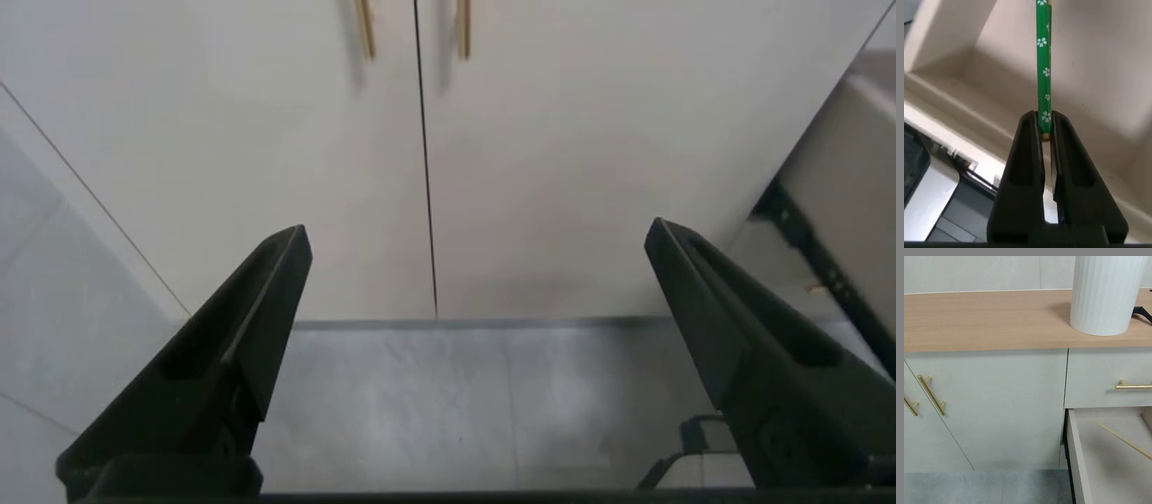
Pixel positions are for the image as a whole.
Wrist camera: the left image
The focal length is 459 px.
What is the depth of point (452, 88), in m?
0.416
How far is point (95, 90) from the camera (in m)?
0.416
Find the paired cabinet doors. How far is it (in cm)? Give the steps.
Location: (418, 155)
Edge pixels: (67, 160), (783, 160)
Size in pixels = 783 - 67 = 716 px
Actual size: about 75.7 cm
Depth = focal length * actual size / size in pixels = 459 * 75.7 / 716 = 48.5 cm
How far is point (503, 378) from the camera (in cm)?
76.1
